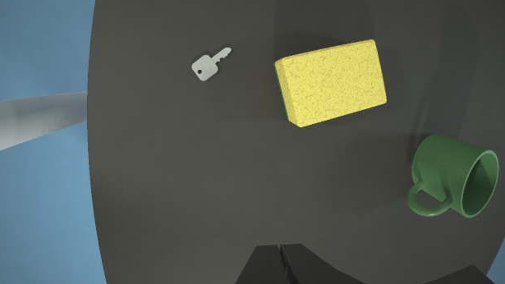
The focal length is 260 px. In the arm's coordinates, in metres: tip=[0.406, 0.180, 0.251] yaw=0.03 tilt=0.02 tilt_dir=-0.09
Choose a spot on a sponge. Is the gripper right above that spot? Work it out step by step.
Sponge: pixel (330, 82)
Going straight down, the gripper lands at: (247, 150)
Offset right in the image ≈ 0.065 m
Offset up in the image ≈ 0.066 m
Image right, in the arm's axes = (cos(yaw), sin(yaw)) = (cos(0.03), sin(0.03)) = (1.000, 0.030)
Image up, in the arm's axes = (-sin(yaw), cos(yaw)) = (-0.030, 1.000)
Move = offset right × image right + offset up × image up = 0.065 × (1.000, 0.030) + 0.066 × (-0.030, 1.000) = (0.063, 0.068) m
Goal = tip + move = (0.406, 0.180) + (0.063, 0.068) = (0.469, 0.248) m
Length of the move = √(0.063² + 0.068²) = 0.093 m
Lined up (within 0.02 m)? 0.093 ≥ 0.02, so no
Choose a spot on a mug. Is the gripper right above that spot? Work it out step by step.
Mug: pixel (450, 174)
Going straight down, the gripper lands at: (247, 150)
Offset right in the image ≈ 0.204 m
Offset up in the image ≈ -0.013 m
Image right, in the arm's axes = (cos(yaw), sin(yaw)) = (cos(0.03), sin(0.03)) = (1.000, 0.030)
Image up, in the arm's axes = (-sin(yaw), cos(yaw)) = (-0.030, 1.000)
Move = offset right × image right + offset up × image up = 0.204 × (1.000, 0.030) + (-0.013) × (-0.030, 1.000) = (0.204, -0.007) m
Goal = tip + move = (0.406, 0.180) + (0.204, -0.007) = (0.610, 0.173) m
Length of the move = √(0.204² + (-0.007)²) = 0.204 m
Lined up (within 0.02 m)? 0.204 ≥ 0.02, so no
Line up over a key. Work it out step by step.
Key: pixel (208, 64)
Going straight down, the gripper lands at: (247, 150)
Offset right in the image ≈ -0.036 m
Offset up in the image ≈ 0.081 m
Image right, in the arm's axes = (cos(yaw), sin(yaw)) = (cos(0.03), sin(0.03)) = (1.000, 0.030)
Image up, in the arm's axes = (-sin(yaw), cos(yaw)) = (-0.030, 1.000)
Move = offset right × image right + offset up × image up = -0.036 × (1.000, 0.030) + 0.081 × (-0.030, 1.000) = (-0.038, 0.080) m
Goal = tip + move = (0.406, 0.180) + (-0.038, 0.080) = (0.368, 0.260) m
Length of the move = √((-0.038)² + 0.080²) = 0.089 m
Lined up to begin with (within 0.02 m)? 0.089 ≥ 0.02, so no
